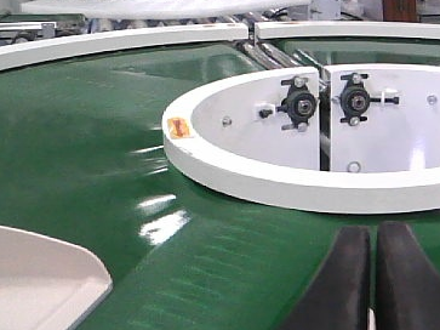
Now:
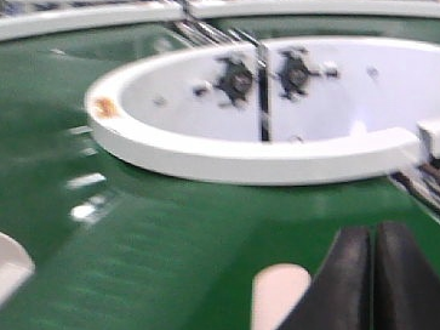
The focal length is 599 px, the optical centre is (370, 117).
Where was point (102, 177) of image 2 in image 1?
[174, 197]
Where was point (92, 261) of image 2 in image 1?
[165, 281]
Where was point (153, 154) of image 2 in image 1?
[222, 177]
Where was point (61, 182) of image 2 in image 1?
[135, 200]
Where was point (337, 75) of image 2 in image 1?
[397, 102]
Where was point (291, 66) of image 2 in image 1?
[352, 91]
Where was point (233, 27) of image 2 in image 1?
[296, 49]
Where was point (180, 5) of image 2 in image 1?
[245, 25]
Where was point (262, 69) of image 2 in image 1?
[323, 93]
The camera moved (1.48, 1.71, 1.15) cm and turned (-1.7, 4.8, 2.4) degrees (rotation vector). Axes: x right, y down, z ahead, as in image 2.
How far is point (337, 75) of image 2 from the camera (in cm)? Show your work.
Match in image 1: (397, 102)
Lens distortion: small
Without the rotation = (397, 102) rotated by (1.7, -4.8, -2.4) degrees = (346, 84)
Shift in x = 346 - 337 = 9 px, too small to triangulate
Depth by eye ≈ 119.9 cm
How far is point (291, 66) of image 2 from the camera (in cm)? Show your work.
Match in image 1: (352, 91)
Lens distortion: small
Without the rotation = (352, 91) rotated by (1.7, -4.8, -2.4) degrees = (300, 75)
Shift in x = 300 - 291 = 9 px, too small to triangulate
Depth by eye ≈ 116.4 cm
